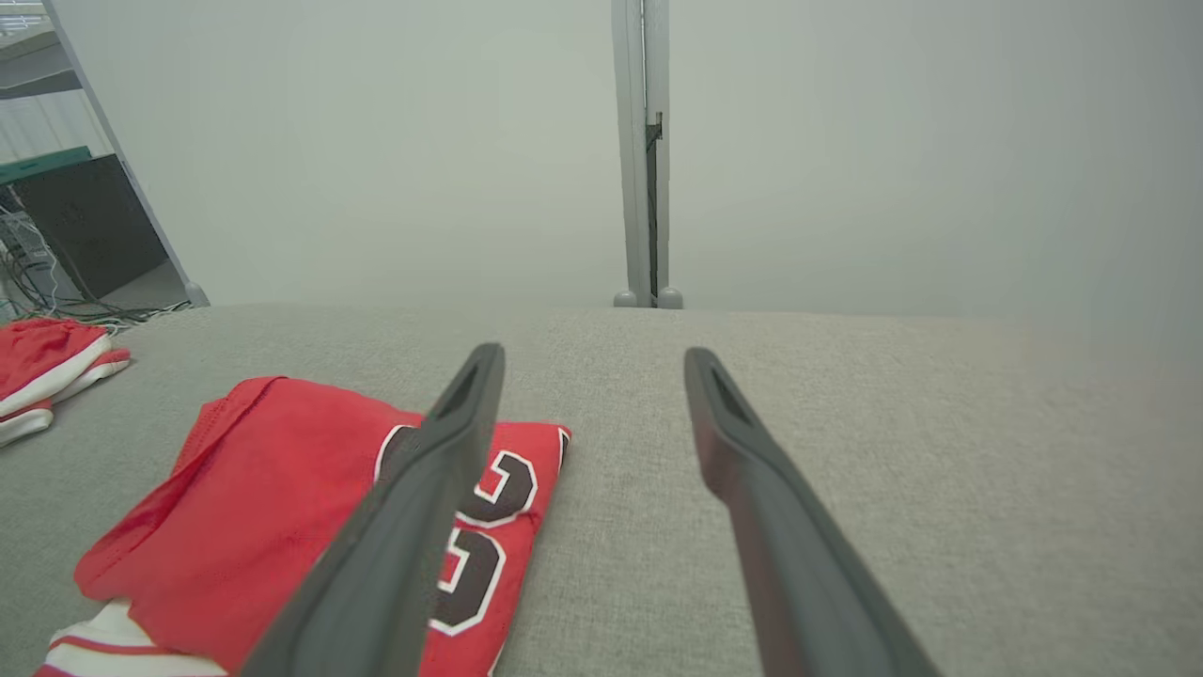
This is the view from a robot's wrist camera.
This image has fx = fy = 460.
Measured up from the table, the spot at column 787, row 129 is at 0.113 m.
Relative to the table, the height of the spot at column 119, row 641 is 0.000 m.
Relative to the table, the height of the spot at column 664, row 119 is 0.129 m.
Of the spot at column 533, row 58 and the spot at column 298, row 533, the spot at column 533, row 58 is higher.
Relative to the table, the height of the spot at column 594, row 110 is 0.144 m.
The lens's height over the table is 0.193 m.
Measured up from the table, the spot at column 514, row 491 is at 0.027 m.
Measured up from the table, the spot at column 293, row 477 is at 0.033 m.
